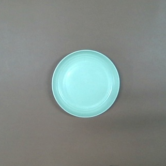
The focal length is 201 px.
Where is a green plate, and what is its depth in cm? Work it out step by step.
Pixel: (85, 84)
Opposite edges: (55, 68), (116, 99)
Size in the image = √((116 − 55)² + (99 − 68)²) = 68 px
Real size ≈ 20.0 cm
Distance = focal length × real size ÷ size in the image = 201 × 20.0 ÷ 68 = 59.1 cm
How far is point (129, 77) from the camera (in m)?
0.607
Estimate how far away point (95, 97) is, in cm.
61.3
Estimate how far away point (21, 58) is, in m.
0.610
